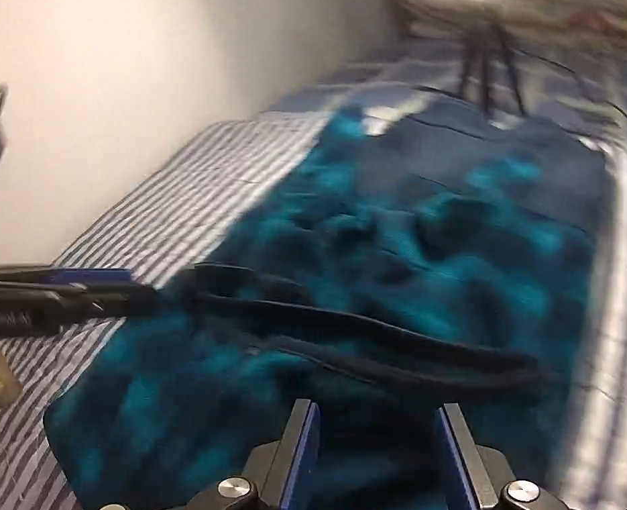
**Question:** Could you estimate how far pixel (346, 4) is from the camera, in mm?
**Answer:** 856

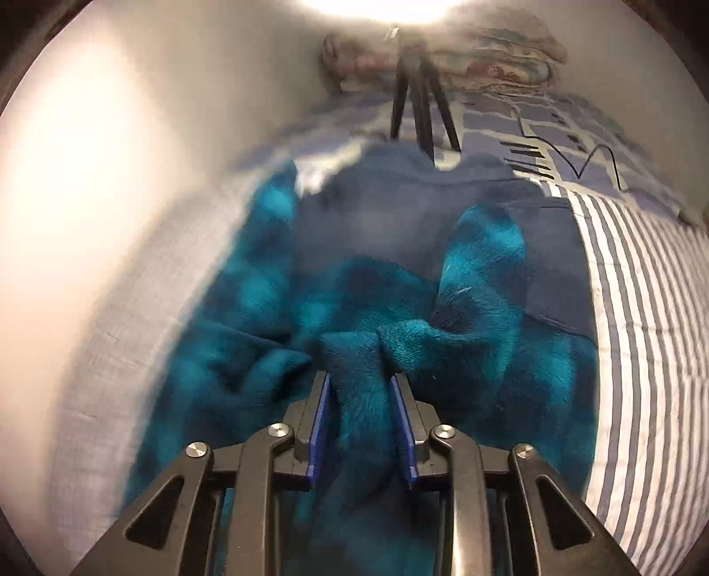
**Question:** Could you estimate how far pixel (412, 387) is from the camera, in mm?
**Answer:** 116

